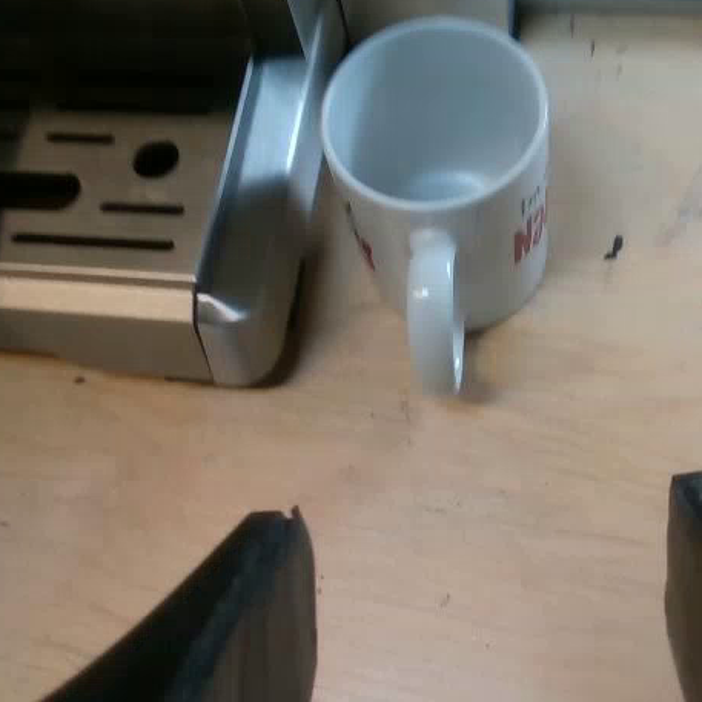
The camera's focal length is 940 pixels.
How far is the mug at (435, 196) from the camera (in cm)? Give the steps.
Real span ≈ 13.8 cm
Edge pixels: (435, 17), (435, 392)
Span in pixels = 392 - 17 = 375 px
Distance = focal length * real span / span in pixels = 940 * 13.8 / 375 = 34.6 cm
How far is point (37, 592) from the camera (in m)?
0.37
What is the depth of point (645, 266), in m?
0.41
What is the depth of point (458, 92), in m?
0.37
